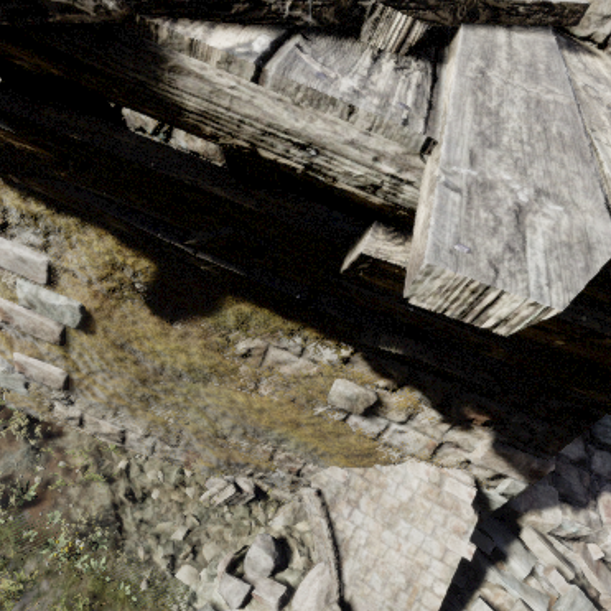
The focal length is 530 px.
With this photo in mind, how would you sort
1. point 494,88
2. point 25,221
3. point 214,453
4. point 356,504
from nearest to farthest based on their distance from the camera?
point 494,88 → point 25,221 → point 356,504 → point 214,453

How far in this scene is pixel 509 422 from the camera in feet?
16.5

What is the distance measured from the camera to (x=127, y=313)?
207 inches

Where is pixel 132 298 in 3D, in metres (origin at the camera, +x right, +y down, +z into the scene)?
(-1.67, -0.08, 5.12)

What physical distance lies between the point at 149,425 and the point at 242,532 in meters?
1.76

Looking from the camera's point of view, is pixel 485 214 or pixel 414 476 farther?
pixel 414 476

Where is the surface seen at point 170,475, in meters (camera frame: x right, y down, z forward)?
(-1.75, 2.18, 6.97)

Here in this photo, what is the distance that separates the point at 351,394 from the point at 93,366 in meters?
2.96

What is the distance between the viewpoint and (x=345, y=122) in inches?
56.4

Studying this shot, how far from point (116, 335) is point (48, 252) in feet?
3.55

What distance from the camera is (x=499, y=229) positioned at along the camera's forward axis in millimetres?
1145

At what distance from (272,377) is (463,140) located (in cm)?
427

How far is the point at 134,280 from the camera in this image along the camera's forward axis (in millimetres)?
4949

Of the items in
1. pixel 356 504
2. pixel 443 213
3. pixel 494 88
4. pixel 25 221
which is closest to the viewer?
pixel 443 213

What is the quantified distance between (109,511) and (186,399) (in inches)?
71.5

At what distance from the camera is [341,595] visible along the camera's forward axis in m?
6.09

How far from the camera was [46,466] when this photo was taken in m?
6.67

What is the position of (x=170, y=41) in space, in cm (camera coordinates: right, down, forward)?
(-36, -70, 137)

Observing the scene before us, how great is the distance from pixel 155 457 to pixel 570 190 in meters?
6.66

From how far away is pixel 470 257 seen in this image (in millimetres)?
1049

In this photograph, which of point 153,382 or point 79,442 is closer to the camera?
point 153,382

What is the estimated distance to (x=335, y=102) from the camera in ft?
4.52

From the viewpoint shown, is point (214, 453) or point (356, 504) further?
point (214, 453)
